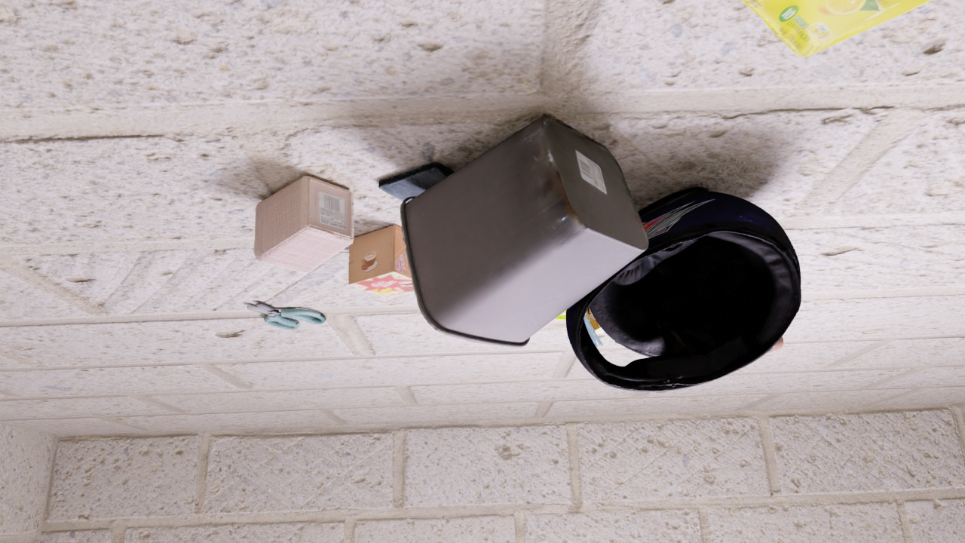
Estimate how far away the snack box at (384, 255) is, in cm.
106.7
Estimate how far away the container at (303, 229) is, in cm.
90.7
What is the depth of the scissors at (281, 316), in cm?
140.6
